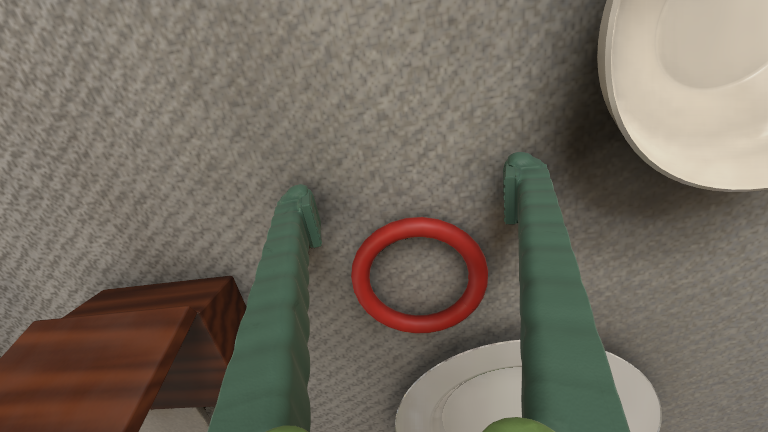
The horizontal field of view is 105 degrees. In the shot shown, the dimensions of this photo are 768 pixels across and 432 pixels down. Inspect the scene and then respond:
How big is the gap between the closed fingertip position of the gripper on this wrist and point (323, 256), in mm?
93

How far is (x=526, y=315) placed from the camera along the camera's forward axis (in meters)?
0.086

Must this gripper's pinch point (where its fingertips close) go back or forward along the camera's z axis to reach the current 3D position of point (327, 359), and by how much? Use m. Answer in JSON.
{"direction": "forward", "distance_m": 0.081}

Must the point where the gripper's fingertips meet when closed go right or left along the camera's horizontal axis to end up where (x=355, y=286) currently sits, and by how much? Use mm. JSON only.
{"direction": "left", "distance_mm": 42}

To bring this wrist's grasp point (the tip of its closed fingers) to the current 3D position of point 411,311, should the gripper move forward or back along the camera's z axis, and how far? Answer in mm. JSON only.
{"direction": "forward", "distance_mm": 48}

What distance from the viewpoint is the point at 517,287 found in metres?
0.261

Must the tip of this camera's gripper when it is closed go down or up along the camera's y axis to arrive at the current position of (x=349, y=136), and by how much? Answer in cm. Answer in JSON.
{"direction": "up", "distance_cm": 4.1}

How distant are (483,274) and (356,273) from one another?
0.338 ft

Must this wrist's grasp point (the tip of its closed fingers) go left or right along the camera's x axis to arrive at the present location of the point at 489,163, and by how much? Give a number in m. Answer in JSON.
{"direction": "right", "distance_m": 0.060}

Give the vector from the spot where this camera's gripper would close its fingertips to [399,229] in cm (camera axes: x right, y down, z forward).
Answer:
(-0.6, 2.8, -0.3)

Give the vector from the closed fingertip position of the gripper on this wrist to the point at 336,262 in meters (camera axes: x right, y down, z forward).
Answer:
(-0.059, 0.058, 0.031)

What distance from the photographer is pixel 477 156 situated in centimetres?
21.8

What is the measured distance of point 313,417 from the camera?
35.5cm

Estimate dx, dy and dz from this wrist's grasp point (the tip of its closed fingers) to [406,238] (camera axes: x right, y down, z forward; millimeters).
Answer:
(1, 36, 17)

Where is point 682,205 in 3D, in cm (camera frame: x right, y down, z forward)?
(22.2, -0.8, 22.2)

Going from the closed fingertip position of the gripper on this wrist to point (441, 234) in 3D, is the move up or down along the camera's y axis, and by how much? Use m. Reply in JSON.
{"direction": "down", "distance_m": 0.031}

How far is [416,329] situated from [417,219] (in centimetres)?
10.6

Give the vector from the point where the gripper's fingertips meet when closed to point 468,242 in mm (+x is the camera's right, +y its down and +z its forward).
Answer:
(48, 38, -1)

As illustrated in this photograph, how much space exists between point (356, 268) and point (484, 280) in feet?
0.344

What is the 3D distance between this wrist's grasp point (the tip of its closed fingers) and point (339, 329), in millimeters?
156
